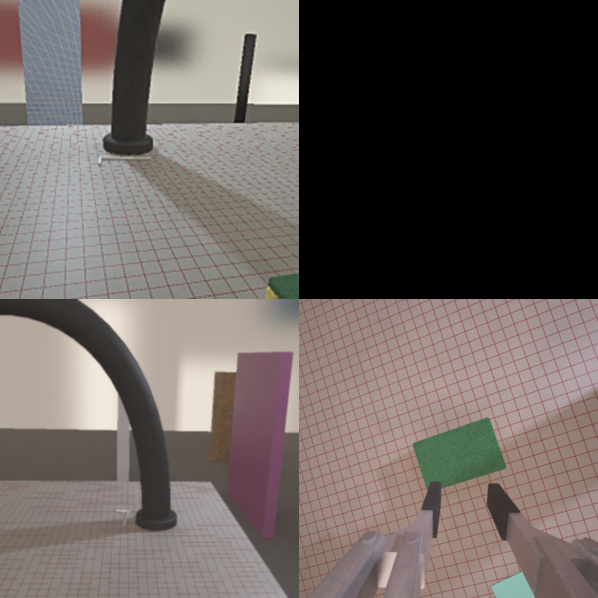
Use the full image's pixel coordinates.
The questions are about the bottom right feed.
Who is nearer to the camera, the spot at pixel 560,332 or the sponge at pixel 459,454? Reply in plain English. The sponge at pixel 459,454 is closer to the camera.
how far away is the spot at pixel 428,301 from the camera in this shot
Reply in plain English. Approximately 0.196 m.
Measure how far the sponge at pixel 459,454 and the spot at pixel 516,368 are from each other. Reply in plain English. roughly 0.135 m
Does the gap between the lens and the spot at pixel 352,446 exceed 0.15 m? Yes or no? Yes.
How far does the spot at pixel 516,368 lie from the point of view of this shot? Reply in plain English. I'd estimate 0.183 m.
